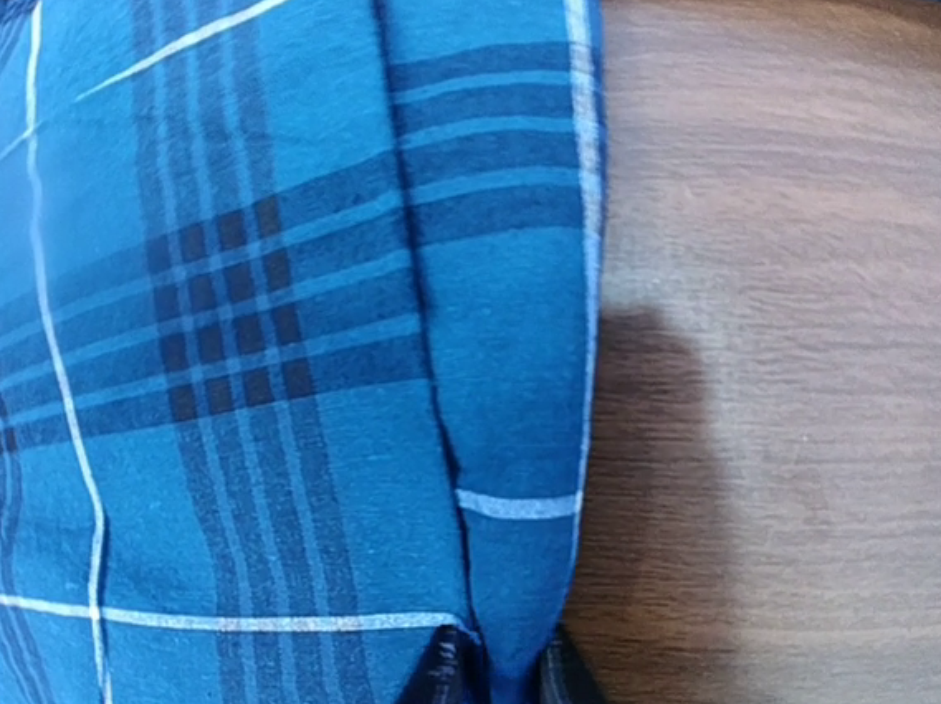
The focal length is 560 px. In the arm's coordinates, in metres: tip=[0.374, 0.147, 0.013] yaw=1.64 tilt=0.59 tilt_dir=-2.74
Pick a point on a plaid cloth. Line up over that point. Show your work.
Plaid cloth: at (278, 202)
Going straight down, the gripper lands at: (499, 653)
Gap right in the picture ≈ -0.036 m
Gap up in the picture ≈ 0.083 m
Picture right, in the arm's axes = (cos(yaw), sin(yaw)) = (cos(1.64), sin(1.64)) = (-0.069, 0.998)
Picture up, in the arm's axes = (-sin(yaw), cos(yaw)) = (-0.998, -0.069)
Move = gap right × picture right + gap up × picture up = -0.036 × (-0.069, 0.998) + 0.083 × (-0.998, -0.069) = (-0.080, -0.042) m
New position = tip + move = (0.374, 0.147) + (-0.080, -0.042) = (0.294, 0.105) m
Distance to move = √((-0.080)² + (-0.042)²) = 0.090 m
Lined up before the move (within 0.02 m)? 0.090 ≥ 0.02, so no
